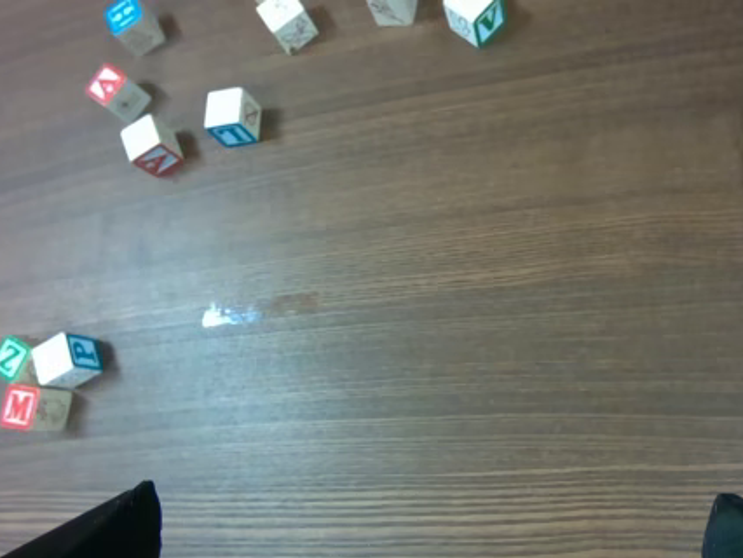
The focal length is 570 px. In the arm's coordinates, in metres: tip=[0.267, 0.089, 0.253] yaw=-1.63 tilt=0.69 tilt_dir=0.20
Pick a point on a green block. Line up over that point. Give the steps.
Green block: at (13, 354)
Going straight down, the gripper lands at: (523, 466)
Offset right in the image ≈ -0.372 m
Offset up in the image ≈ 0.075 m
Image right, in the arm's axes = (cos(yaw), sin(yaw)) = (cos(-1.63), sin(-1.63)) = (-0.059, -0.998)
Image up, in the arm's axes = (-sin(yaw), cos(yaw)) = (0.998, -0.059)
Move = offset right * image right + offset up * image up = -0.372 * (-0.059, -0.998) + 0.075 * (0.998, -0.059) = (0.097, 0.367) m
Target = tip + move = (0.267, 0.089) + (0.097, 0.367) = (0.364, 0.456) m
Distance to move = sqrt(0.097^2 + 0.367^2) = 0.380 m
Lined up before moving (within 0.02 m)? 0.380 >= 0.02, so no
